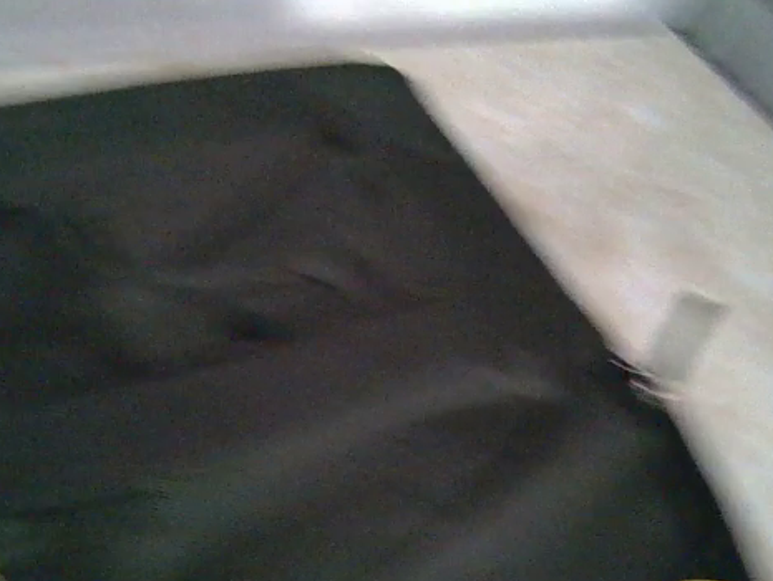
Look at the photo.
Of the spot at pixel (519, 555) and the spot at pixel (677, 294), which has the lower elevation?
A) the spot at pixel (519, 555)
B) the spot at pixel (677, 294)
B
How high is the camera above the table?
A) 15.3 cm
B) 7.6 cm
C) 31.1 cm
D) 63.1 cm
C
